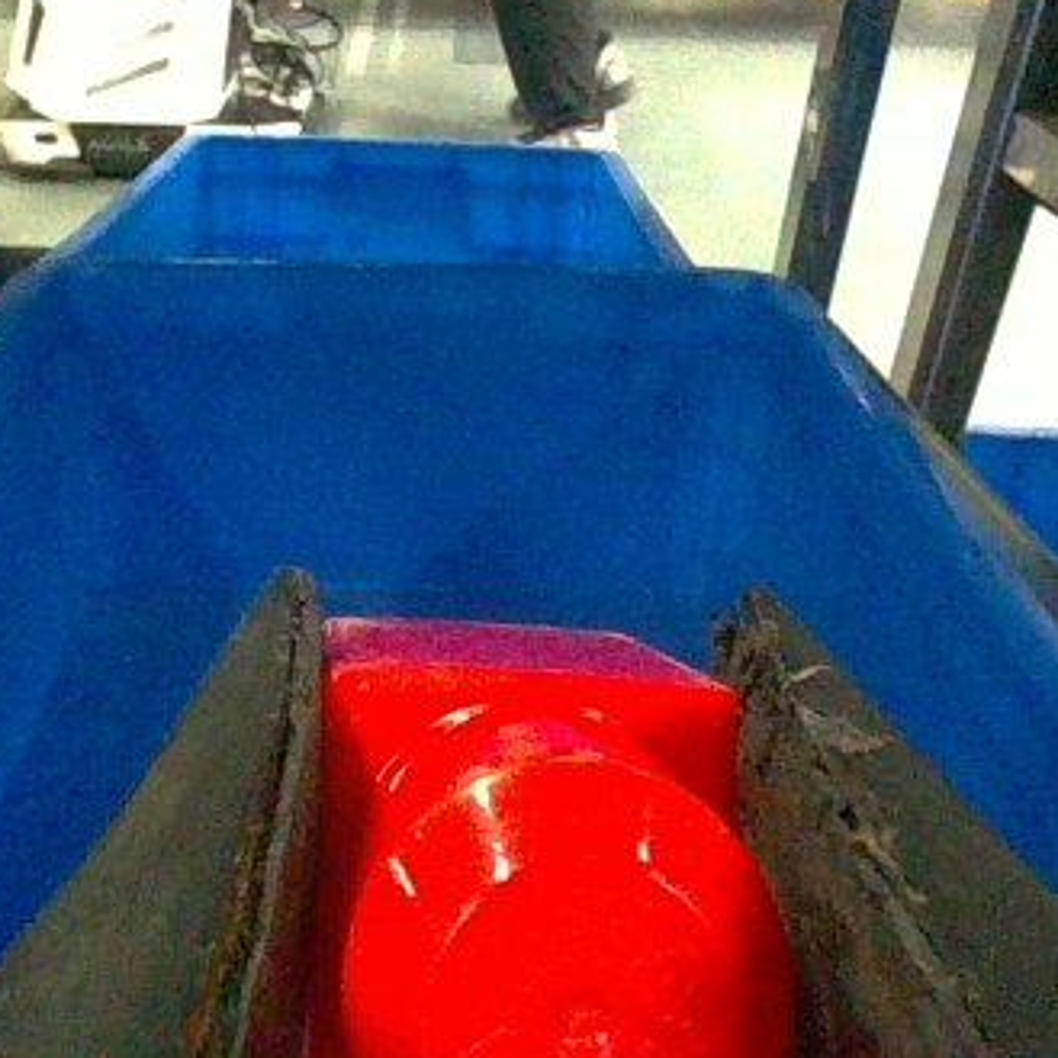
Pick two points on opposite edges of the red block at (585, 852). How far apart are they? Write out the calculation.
Physical span ≈ 2.5 cm
Endpoints: (316, 852), (747, 852)
Apparent span = 747 - 316 = 431 px
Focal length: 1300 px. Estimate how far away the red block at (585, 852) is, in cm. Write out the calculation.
Distance from the camera = focal length · physical span / apparent span = 1300 · 2.5 / 431 = 7.5 cm
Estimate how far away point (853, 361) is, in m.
0.488
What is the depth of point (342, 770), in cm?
7.6
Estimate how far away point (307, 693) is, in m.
0.083
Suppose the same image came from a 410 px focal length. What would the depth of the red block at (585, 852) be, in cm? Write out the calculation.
Distance from the camera = focal length · physical span / apparent span = 410 · 2.5 / 431 = 2.4 cm
